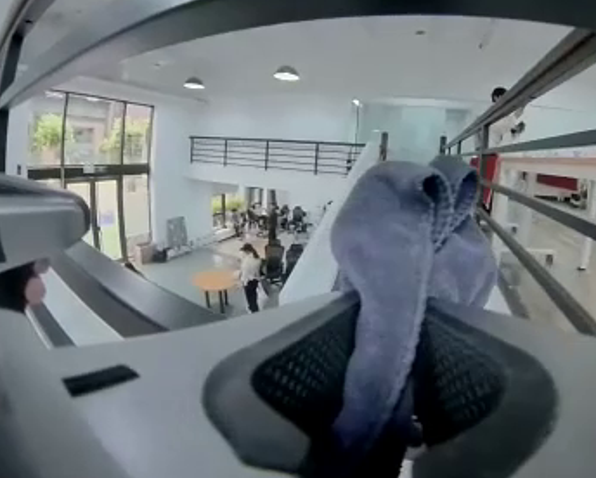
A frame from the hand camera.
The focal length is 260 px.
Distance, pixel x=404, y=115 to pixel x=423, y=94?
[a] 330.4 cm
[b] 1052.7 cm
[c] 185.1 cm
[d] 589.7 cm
[c]
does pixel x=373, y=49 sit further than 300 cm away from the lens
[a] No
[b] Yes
[b]
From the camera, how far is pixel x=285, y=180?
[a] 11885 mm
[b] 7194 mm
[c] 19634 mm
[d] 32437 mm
[b]
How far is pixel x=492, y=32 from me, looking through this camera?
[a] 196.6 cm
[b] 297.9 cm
[b]
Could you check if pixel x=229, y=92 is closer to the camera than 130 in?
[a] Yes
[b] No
[b]
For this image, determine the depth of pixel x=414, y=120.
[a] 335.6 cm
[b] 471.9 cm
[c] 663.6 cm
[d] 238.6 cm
[c]
